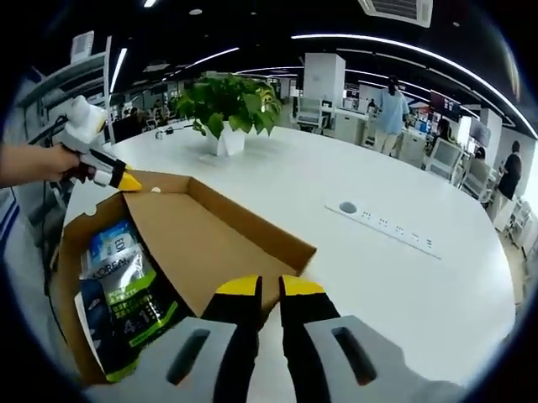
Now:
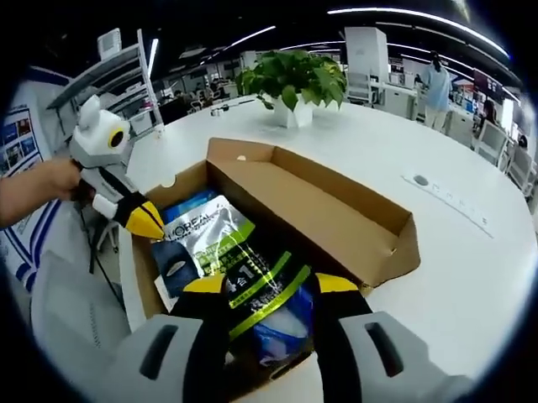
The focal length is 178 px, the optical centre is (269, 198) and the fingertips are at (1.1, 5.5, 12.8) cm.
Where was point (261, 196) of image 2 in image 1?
[149, 238]
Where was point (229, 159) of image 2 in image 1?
[143, 192]
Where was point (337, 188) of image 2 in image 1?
[242, 224]
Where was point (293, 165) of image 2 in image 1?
[204, 198]
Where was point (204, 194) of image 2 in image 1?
[122, 223]
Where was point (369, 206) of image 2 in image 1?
[272, 243]
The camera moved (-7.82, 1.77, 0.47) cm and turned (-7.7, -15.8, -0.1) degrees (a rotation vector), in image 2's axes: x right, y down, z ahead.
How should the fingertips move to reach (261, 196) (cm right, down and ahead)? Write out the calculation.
Match in image 1: (149, 238)
Lens distortion: too large to triangulate
Depth by eye ≈ 19.4 cm
Right of the camera = (x - centre x) × depth / focal length = (261 - 269) × 19.4 / 178 = -0.9 cm
Down from the camera = (y - centre y) × depth / focal length = (196 - 198) × 19.4 / 178 = -0.2 cm
Offset = (right, down, depth) - fingertips = (-0.9, -0.2, 19.4) - (1.1, 5.5, 12.8) = (-2.0, -5.7, 6.6) cm
Between the fingers? no
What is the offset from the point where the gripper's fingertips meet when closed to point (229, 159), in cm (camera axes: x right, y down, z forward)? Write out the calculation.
Match in image 1: (143, 192)
Lens distortion: too large to triangulate
Depth by eye ≈ 31.7 cm
Right of the camera ≈ -7.4 cm
Down from the camera ≈ -7.1 cm
Offset = (right, down, depth) - fingertips = (-7.4, -7.1, 31.7) - (1.1, 5.5, 12.8) = (-8.5, -12.6, 18.9) cm
Between the fingers? no
